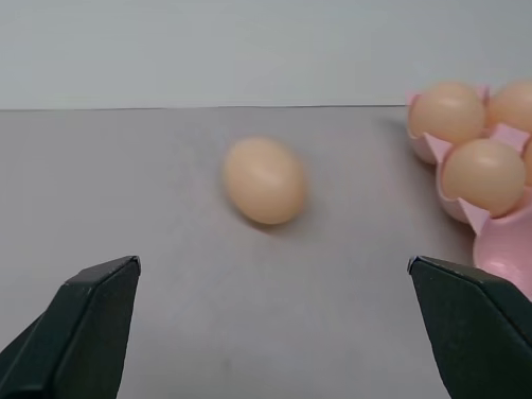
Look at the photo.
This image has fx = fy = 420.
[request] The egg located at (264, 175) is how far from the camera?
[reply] Somewhere near 0.206 m.
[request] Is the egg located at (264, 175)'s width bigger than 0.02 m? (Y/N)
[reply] Y.
